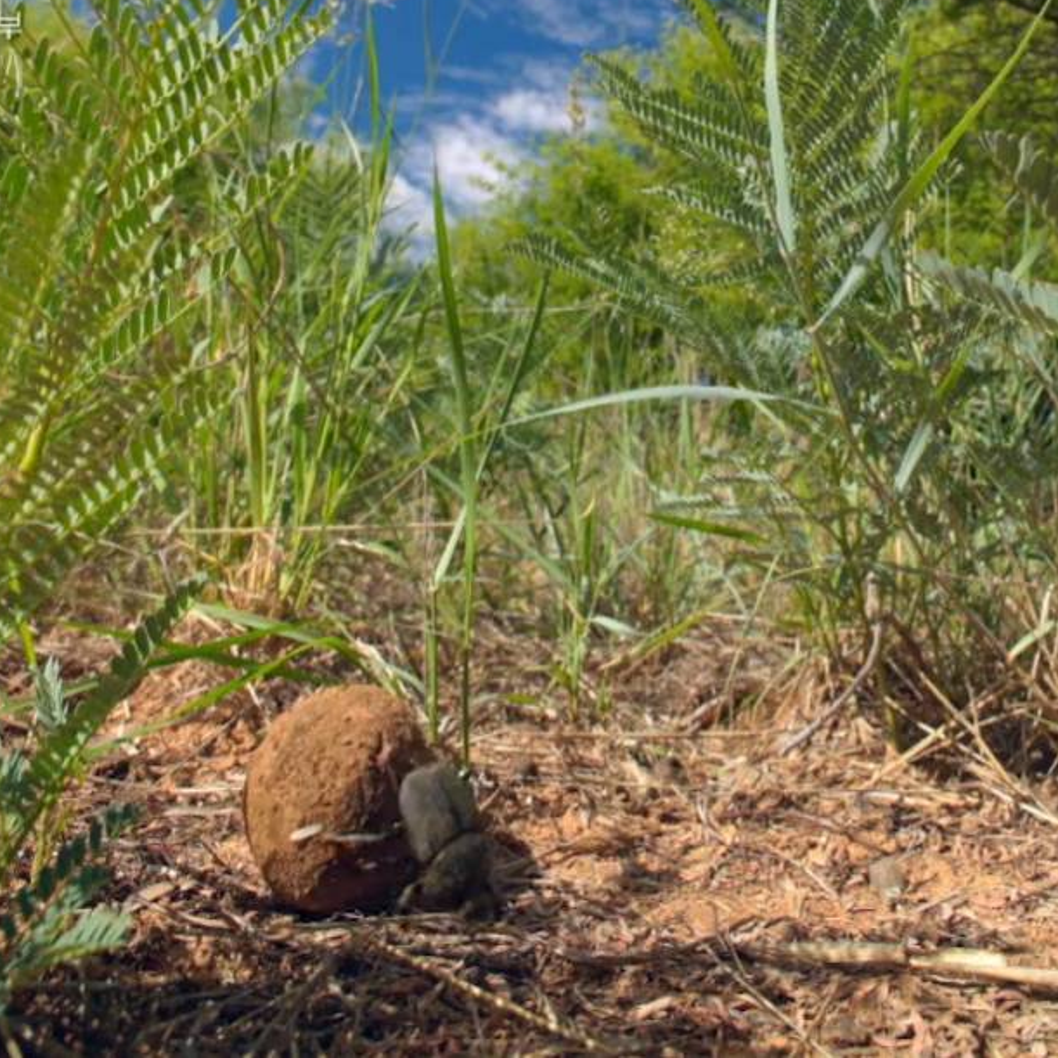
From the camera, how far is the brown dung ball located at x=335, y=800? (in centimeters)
roughly 31.4 centimeters
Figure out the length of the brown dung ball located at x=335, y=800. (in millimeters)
roughly 47 millimeters
